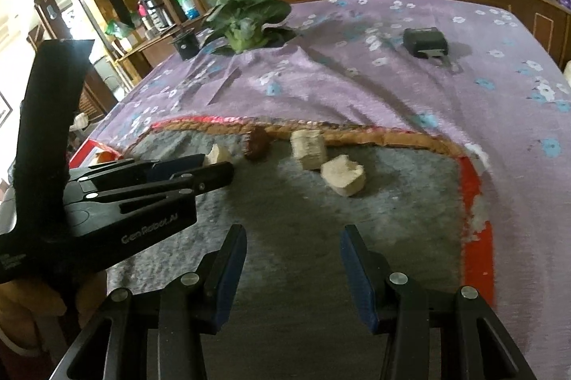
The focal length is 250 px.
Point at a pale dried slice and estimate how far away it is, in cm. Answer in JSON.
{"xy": [343, 174], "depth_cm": 14.9}
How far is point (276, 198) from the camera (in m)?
0.171
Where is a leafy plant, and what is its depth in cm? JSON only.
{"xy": [239, 19], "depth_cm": 32.7}
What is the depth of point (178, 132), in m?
0.265
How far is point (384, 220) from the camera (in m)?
0.133
